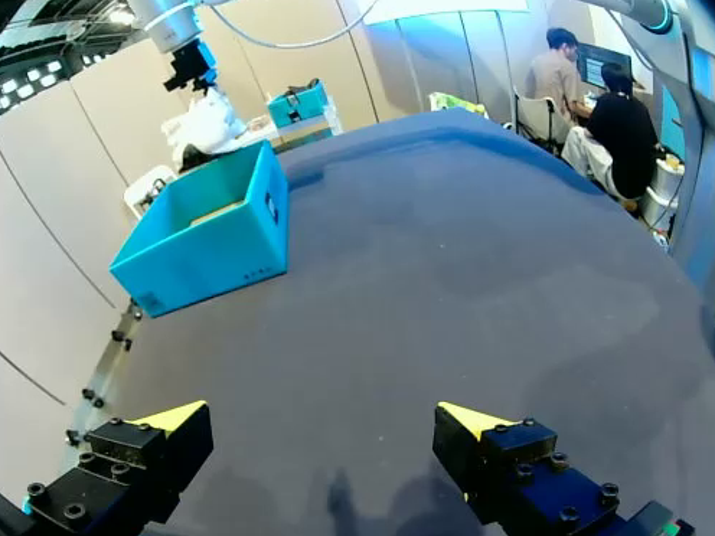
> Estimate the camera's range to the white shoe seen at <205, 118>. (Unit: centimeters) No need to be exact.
42
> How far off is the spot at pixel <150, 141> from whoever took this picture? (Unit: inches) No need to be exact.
77
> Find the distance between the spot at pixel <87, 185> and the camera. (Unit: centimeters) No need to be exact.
150
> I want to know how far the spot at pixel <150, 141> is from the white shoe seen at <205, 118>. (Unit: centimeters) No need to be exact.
227
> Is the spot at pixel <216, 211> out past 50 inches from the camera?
No.
